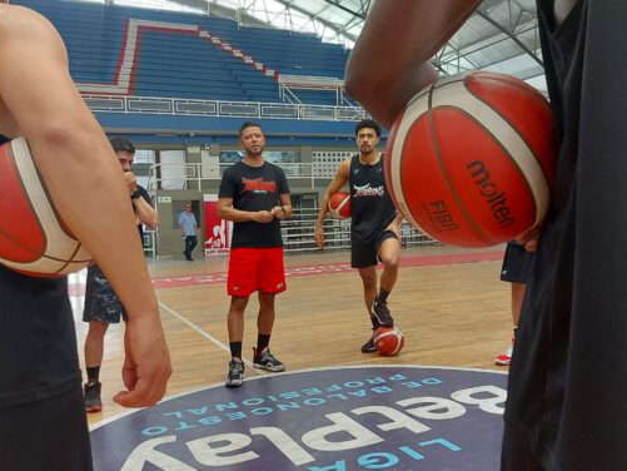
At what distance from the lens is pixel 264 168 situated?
14.6ft

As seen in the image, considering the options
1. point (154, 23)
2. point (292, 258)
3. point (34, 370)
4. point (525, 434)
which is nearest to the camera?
point (525, 434)

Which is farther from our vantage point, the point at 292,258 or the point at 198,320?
the point at 292,258

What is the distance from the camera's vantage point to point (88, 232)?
96 cm

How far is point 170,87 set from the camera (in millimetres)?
19865

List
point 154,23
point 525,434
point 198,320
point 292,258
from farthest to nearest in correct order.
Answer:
point 154,23
point 292,258
point 198,320
point 525,434

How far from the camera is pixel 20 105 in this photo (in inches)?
36.3

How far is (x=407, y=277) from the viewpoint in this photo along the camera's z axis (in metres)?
9.54

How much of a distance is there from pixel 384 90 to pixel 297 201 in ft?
56.0

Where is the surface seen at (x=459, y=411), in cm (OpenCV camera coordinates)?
(81, 98, 314)

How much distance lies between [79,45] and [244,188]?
18.9 metres

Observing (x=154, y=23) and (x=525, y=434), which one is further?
(x=154, y=23)

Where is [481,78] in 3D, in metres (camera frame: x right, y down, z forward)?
(0.32, -0.30, 1.06)

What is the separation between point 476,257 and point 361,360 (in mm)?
8983

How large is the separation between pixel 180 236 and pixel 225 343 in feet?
37.8

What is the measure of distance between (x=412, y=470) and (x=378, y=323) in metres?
2.24

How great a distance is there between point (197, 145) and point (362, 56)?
17.2m

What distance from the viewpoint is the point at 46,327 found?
107cm

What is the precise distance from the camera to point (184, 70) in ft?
68.3

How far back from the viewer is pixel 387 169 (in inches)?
44.8

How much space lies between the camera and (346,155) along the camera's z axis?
65.3 feet

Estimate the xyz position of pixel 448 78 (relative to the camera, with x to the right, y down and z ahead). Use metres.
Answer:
(0.25, -0.29, 1.04)

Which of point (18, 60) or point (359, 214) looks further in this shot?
point (359, 214)
